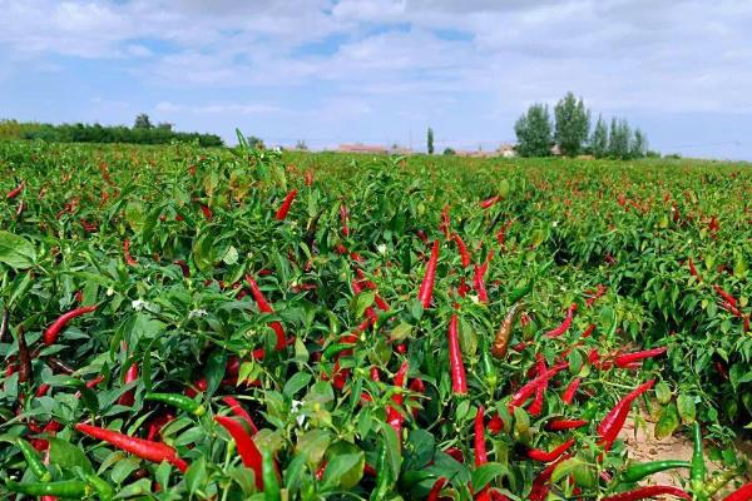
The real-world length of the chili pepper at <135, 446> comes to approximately 12 cm.
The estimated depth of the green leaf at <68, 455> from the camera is 96 cm.
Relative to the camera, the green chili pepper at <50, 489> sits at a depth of 90 cm.
